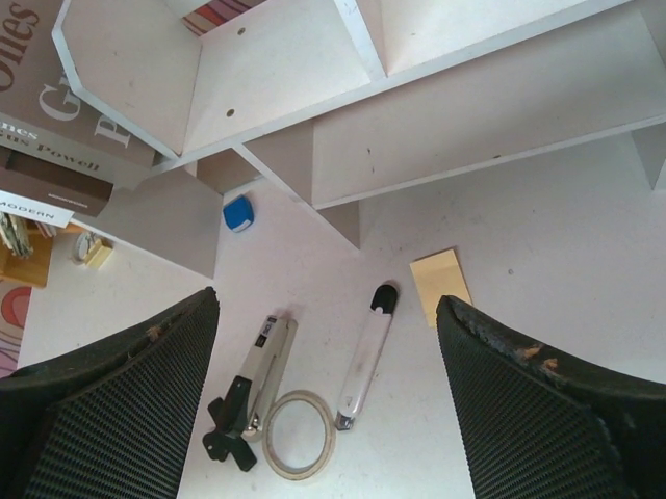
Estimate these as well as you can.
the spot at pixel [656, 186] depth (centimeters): 38.8
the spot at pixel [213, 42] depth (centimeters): 39.0
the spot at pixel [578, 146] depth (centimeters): 44.4
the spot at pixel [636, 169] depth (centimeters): 40.8
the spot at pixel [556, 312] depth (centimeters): 39.7
